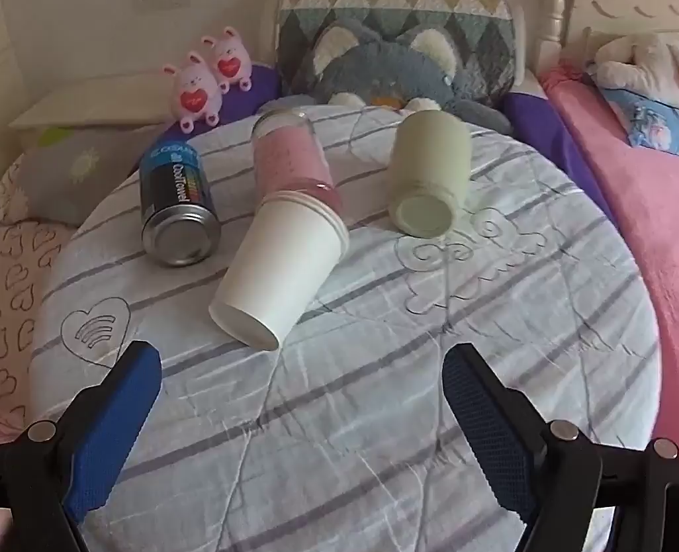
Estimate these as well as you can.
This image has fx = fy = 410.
If I'm looking through this camera, how far away is the point at 552,235?
a: 34.9 cm b: 60.4 cm
a
Which object has the greater depth, the point at 631,245 or the point at 4,91?
a: the point at 631,245 b: the point at 4,91
b
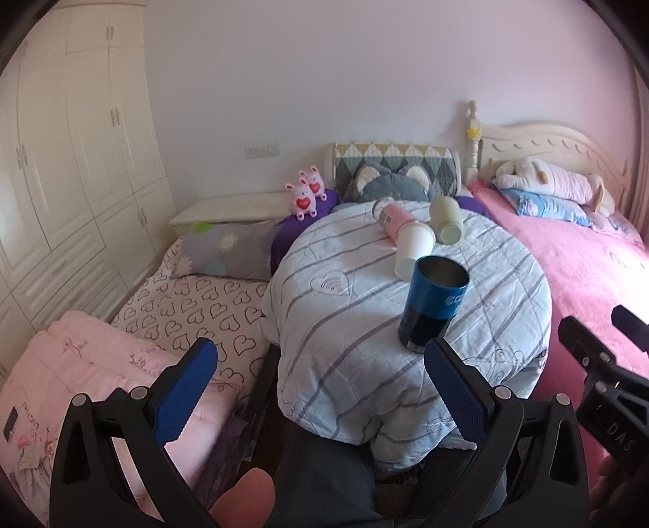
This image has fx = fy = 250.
If I'm looking through this camera, how far away is the point at 456,308?
a: 52.0 cm b: 244.8 cm c: 24.0 cm d: 112.9 cm
c
Which object has the greater depth, the point at 255,135 or the point at 367,73?
a: the point at 255,135 b: the point at 367,73
a
